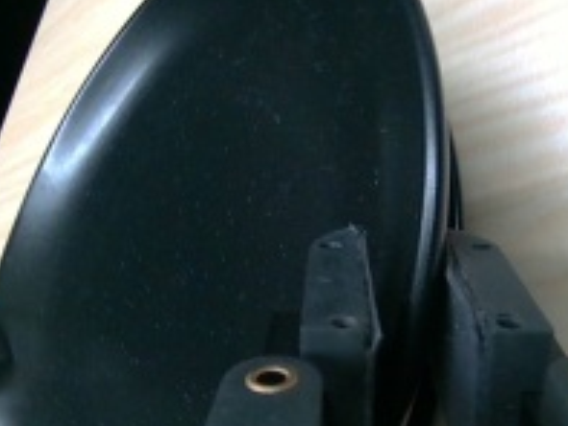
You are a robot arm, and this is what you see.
**In this picture, how far from the camera is the point at (x=168, y=272), in inches? Answer in JSON.**
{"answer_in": 8.3}

**How much distance separates the camera from the point at (x=136, y=50), in inches? Answer in JSON.**
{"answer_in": 9.7}

**Give the depth of the point at (x=304, y=225) relative to the camera. Answer in inches. Answer in JSON.**
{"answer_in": 6.7}

**Determine whether the point at (x=546, y=162) is positioned at a distance of less than 8 inches from the camera. Answer in JSON.**
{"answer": true}

**Measure how far the point at (x=272, y=59) and the point at (x=136, y=50) are from each other. Answer in inches. Answer in JSON.**
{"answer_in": 2.8}

**Tell me the distance from the viewpoint to the point at (x=145, y=352). Answer in inches. Answer in JSON.**
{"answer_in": 8.0}

**Depth order question: does the point at (x=85, y=177) come after the point at (x=272, y=59) going away from the camera? Answer in JSON.**
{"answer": true}

